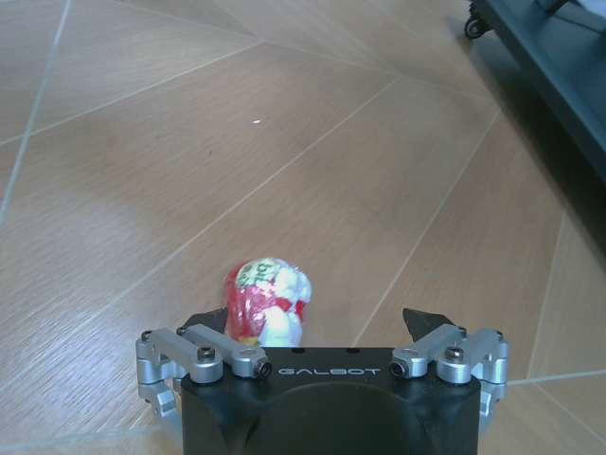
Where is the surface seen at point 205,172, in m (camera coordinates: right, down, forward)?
(-0.080, -0.051, 0.323)

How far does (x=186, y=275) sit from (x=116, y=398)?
0.09m

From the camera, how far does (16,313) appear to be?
220 millimetres

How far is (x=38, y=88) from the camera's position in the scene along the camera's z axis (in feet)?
1.06

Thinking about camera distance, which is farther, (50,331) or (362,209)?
(362,209)

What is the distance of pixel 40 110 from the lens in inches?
12.21

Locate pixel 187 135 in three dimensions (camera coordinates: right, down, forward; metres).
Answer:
(-0.103, -0.088, 0.342)

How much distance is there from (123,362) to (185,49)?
341 mm

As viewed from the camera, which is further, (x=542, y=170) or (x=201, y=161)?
(x=542, y=170)

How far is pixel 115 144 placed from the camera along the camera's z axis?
0.31m

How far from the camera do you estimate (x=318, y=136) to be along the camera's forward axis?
1.294 feet

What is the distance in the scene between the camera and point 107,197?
281 millimetres

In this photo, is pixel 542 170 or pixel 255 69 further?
pixel 542 170

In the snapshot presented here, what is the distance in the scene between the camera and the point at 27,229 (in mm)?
250

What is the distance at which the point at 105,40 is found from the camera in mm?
384

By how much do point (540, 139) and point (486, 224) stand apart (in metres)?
0.25

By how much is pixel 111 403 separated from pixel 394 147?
36.0 centimetres
